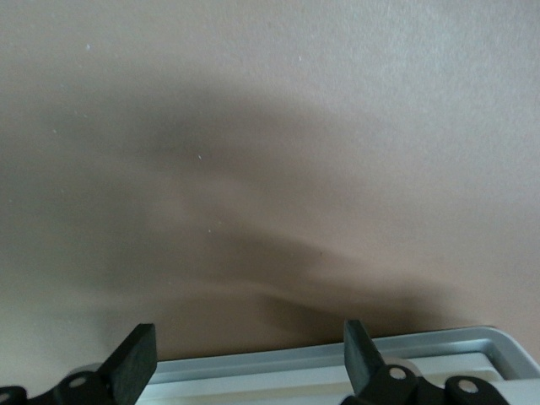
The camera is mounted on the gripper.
whats the distance to the point at (337, 353) from the gripper fingers
Answer:
Approx. 6.9 cm.
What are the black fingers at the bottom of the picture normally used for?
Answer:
They are used for gripping and holding objects.
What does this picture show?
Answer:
A close view of a plain brownish-beige surface with dark, soft-edged shadows on it, with a light grey rounded edge and two black gripper fingers at the bottom.
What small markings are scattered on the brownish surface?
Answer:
Tiny white specks
